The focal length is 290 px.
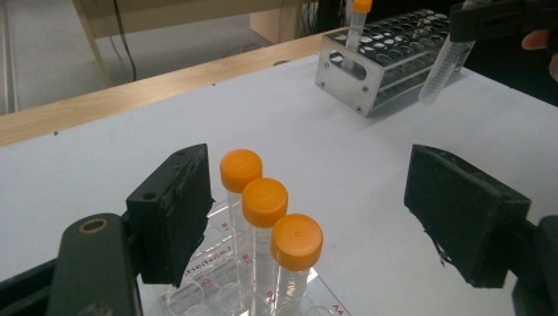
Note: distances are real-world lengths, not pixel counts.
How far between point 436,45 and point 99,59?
151.7 cm

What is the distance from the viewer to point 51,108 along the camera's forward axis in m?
0.383

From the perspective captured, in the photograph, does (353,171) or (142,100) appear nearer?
(353,171)

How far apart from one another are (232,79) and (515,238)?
0.402m

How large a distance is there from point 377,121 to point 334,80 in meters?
0.080

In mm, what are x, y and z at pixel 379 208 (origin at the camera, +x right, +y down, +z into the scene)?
(98, 49, 272)

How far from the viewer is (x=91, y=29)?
1247mm

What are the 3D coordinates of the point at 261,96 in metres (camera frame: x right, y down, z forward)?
(-0.022, -0.083, 0.394)

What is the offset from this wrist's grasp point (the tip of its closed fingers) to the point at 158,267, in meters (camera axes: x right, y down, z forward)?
(-0.040, 0.021, -0.043)

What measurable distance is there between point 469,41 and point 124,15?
55.72 inches

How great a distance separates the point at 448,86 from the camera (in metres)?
0.448

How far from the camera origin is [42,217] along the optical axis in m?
0.245

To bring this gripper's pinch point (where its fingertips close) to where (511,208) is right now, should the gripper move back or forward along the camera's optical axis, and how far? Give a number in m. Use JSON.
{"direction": "back", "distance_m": 0.048}

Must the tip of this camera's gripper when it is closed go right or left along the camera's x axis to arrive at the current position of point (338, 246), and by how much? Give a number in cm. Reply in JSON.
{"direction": "right", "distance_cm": 4.1}

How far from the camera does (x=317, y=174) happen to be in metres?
0.299

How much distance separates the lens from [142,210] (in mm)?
65

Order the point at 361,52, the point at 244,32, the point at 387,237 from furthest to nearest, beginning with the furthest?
the point at 244,32 > the point at 361,52 > the point at 387,237

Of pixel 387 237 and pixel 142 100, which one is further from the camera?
pixel 142 100

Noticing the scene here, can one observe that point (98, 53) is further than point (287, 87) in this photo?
Yes

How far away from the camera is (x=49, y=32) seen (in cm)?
207.8

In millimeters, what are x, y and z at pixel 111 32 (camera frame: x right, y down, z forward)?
(-745, -560, 1267)

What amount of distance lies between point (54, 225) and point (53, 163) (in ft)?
0.266

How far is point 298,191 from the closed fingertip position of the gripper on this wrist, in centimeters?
17.1

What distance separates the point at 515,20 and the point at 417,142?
0.166 metres

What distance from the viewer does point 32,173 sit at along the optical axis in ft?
0.912

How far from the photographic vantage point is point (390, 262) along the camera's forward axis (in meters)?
0.234

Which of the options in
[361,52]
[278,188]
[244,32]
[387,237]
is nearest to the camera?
[278,188]
